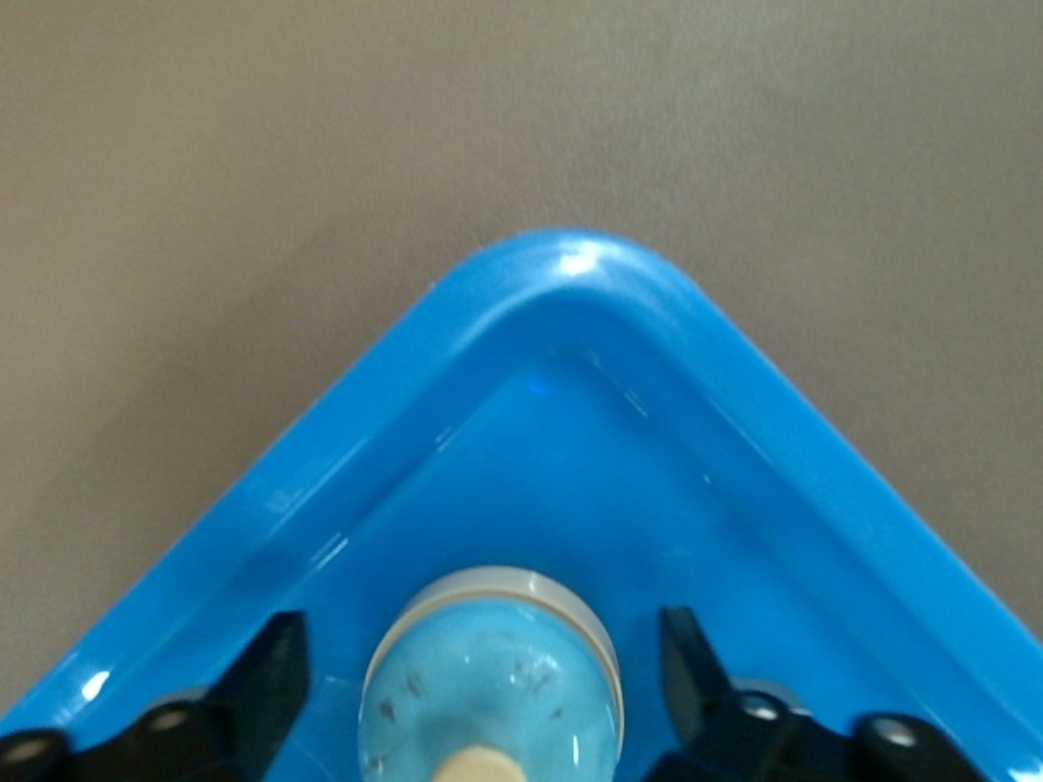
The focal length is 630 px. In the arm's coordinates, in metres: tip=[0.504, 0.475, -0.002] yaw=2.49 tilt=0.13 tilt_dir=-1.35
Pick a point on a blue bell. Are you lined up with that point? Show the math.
Blue bell: pixel (489, 686)
Going straight down, the gripper lands at: (483, 623)
Gap right in the image ≈ 0.007 m
Gap up in the image ≈ 0.000 m
Image right, in the arm's axes = (cos(yaw), sin(yaw)) = (cos(2.49), sin(2.49)) = (-0.795, 0.606)
Image up, in the arm's axes = (-sin(yaw), cos(yaw)) = (-0.606, -0.795)
Move = gap right * image right + gap up * image up = 0.007 * (-0.795, 0.606) + 0.000 * (-0.606, -0.795) = (-0.006, 0.004) m
New position = tip + move = (0.504, 0.475) + (-0.006, 0.004) = (0.498, 0.479) m
Length of the move = sqrt((-0.006)^2 + 0.004^2) = 0.007 m
Lined up (within 0.02 m)? 0.007 < 0.02, so yes
